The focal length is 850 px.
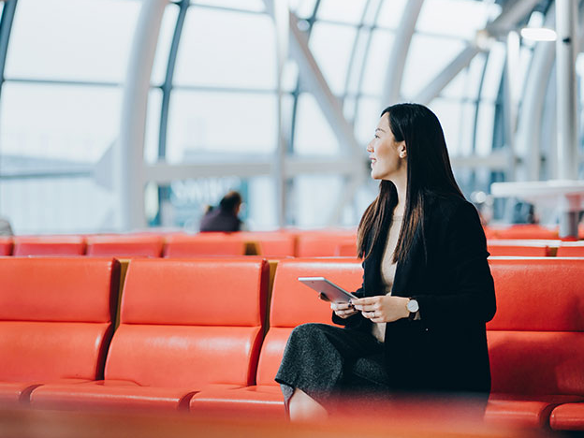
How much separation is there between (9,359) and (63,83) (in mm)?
12435

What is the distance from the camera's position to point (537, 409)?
2.98 metres

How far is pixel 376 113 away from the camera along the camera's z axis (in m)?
22.3

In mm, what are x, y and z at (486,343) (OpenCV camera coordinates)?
(697, 445, 3039)

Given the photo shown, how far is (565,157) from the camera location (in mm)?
9652

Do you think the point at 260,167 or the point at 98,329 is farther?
the point at 260,167

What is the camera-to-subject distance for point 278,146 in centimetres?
1531

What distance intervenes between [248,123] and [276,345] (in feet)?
50.8

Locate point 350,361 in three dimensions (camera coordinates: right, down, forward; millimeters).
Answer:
(205, 501, 2979)

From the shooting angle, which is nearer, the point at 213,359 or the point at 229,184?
the point at 213,359

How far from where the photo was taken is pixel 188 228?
1930 cm

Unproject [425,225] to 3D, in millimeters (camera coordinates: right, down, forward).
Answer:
(476, 22, 3023)

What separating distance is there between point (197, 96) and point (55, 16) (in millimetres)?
3503

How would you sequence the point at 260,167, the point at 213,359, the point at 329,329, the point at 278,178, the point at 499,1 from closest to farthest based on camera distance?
the point at 329,329 → the point at 213,359 → the point at 278,178 → the point at 260,167 → the point at 499,1

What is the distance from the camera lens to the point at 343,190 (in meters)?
22.1

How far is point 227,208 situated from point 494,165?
55.2ft

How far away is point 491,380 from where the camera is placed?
11.5 ft

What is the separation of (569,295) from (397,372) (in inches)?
35.6

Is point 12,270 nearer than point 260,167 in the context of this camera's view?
Yes

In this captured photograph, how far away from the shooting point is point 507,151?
1005 inches

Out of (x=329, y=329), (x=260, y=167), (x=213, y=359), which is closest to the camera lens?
(x=329, y=329)

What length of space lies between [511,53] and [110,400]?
62.5 ft

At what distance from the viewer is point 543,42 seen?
87.0 feet
